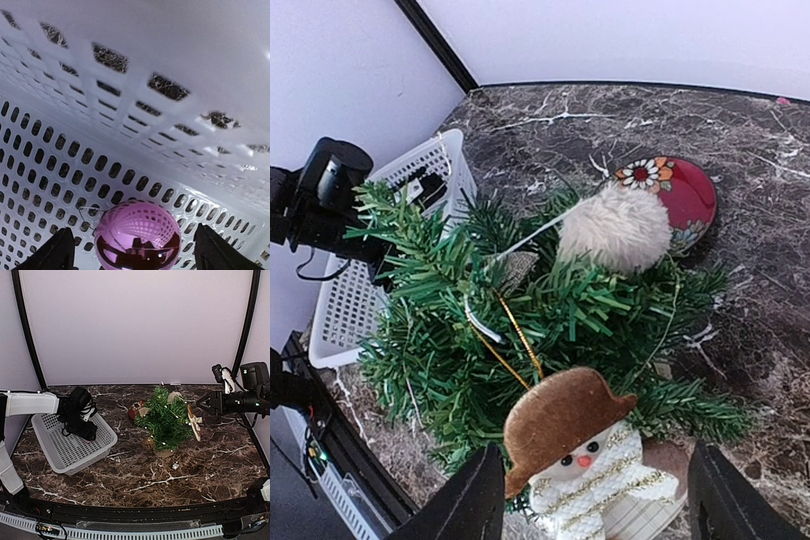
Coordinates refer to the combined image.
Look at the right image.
Work out how the tool tip must move in its own frame to touch the fluffy white ornament at (616, 228). (in centimetres) A rough figure will do. Count right and up and forward as positive.
(1, 3, 10)
Relative to where the hand is now, is the red plate at (682, 185) left or right?
right
